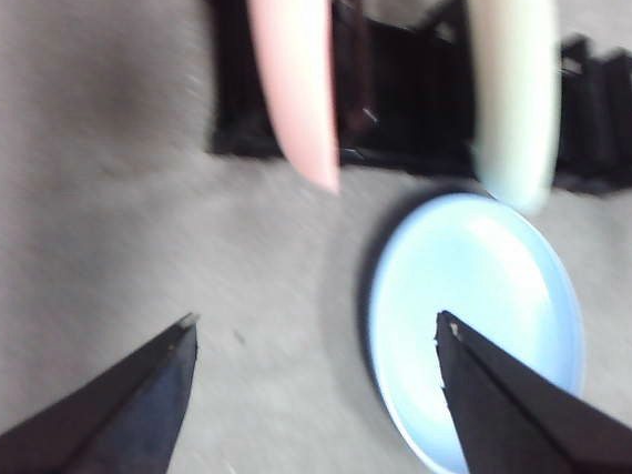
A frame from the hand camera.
What's the forward offset of the blue plate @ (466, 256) from the fingertips along the tool axis?
=> about 10.2 inches
does the tool need to go right to center on the blue plate
Write 1 for yes and 0 for no.
=> 1
